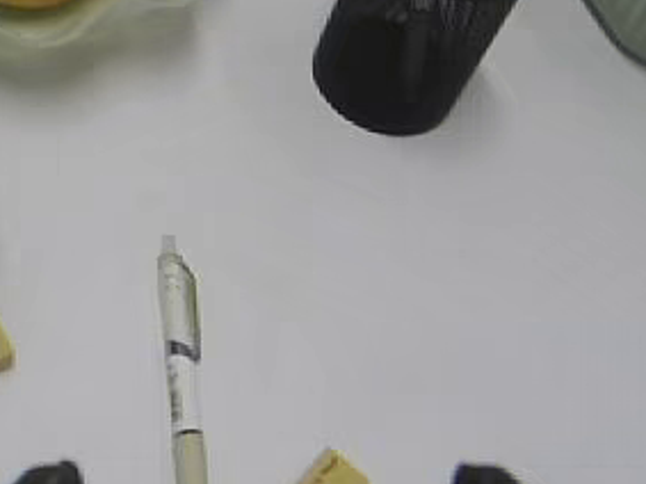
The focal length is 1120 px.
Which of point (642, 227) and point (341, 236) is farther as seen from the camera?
point (642, 227)

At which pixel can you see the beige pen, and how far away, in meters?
[181, 412], 0.432 meters

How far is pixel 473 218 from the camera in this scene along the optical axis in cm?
54.9

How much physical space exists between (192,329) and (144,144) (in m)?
0.105

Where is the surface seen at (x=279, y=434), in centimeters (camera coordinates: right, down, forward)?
(-1.7, 7.7, 44.9)

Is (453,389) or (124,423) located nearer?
(124,423)

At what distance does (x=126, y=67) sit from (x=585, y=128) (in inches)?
9.71

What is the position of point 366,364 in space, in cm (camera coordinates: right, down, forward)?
(1.8, 5.2, 48.2)

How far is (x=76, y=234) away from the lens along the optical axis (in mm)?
475

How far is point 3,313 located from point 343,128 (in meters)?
0.200

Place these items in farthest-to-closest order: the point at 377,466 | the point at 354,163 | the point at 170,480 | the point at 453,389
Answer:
1. the point at 354,163
2. the point at 453,389
3. the point at 377,466
4. the point at 170,480

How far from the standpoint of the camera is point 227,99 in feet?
1.797

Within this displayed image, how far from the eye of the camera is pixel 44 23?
1.697 ft

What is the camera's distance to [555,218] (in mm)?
566

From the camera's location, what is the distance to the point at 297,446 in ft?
1.471

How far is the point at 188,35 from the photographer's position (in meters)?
0.566

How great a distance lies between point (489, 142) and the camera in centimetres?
58.5

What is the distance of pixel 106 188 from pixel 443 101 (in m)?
0.175
